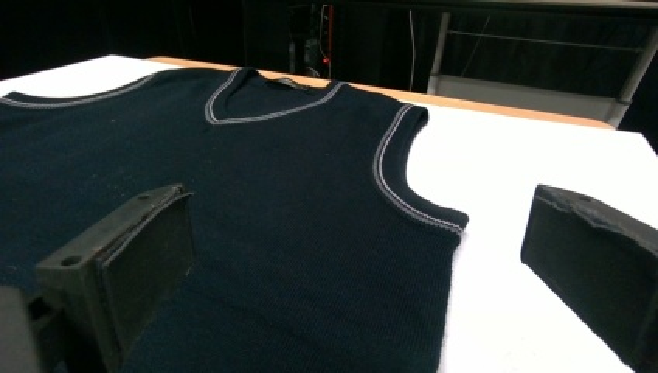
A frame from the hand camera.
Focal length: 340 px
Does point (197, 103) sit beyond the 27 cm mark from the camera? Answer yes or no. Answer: yes
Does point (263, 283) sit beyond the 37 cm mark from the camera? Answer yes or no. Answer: no
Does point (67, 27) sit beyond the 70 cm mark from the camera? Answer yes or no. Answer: yes
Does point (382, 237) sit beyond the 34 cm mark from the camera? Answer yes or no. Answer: no
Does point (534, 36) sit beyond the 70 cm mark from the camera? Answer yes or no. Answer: yes
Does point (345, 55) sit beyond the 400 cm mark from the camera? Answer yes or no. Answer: no
